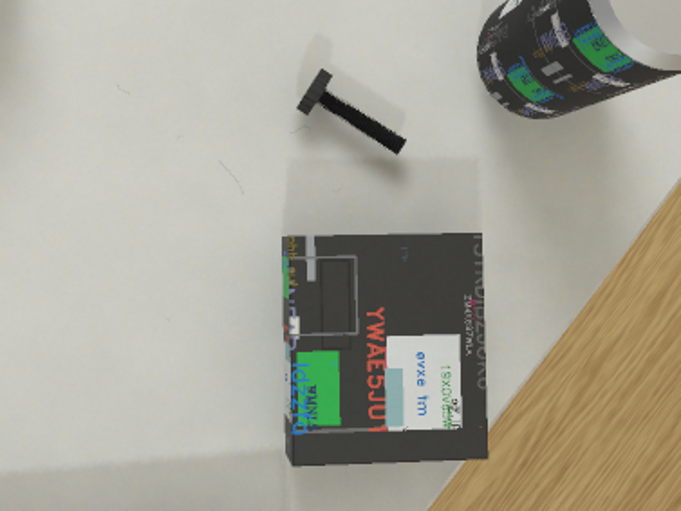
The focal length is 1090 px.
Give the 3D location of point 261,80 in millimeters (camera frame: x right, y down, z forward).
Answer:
(-32, -72, 443)

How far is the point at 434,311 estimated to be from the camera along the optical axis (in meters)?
0.42

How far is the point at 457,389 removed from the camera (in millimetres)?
424

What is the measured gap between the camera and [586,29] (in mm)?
337

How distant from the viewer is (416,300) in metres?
0.42

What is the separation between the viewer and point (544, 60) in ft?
1.25

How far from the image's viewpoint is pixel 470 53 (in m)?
0.46

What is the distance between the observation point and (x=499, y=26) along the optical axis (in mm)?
420

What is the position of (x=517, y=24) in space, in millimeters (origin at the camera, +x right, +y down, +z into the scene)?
(64, -84, 396)

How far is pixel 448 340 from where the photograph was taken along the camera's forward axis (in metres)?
0.42

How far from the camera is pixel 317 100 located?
428mm

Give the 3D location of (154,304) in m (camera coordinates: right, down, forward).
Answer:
(-0.075, 0.020, 0.438)
